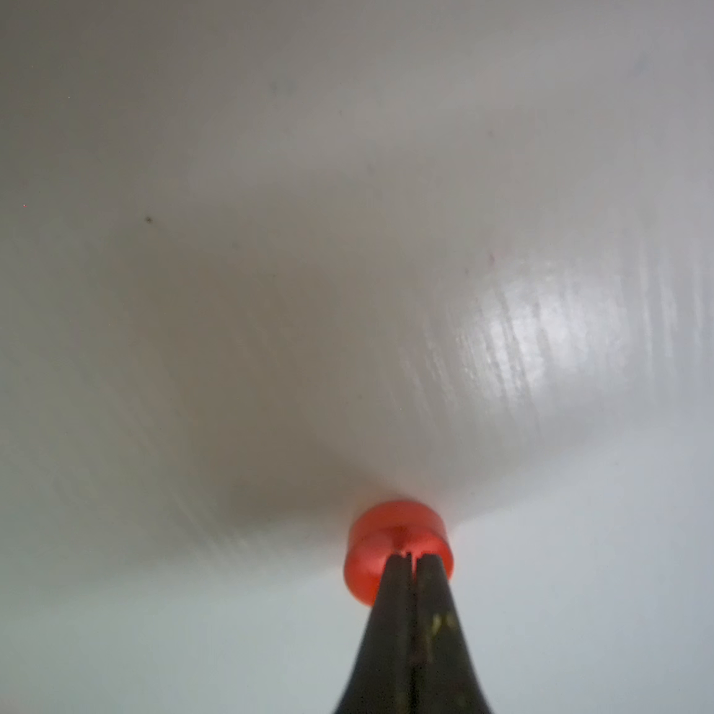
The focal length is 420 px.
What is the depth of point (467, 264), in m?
0.081
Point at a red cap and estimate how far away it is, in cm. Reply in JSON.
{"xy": [401, 526], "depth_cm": 9.8}
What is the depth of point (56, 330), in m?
0.079
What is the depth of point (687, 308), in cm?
8.8
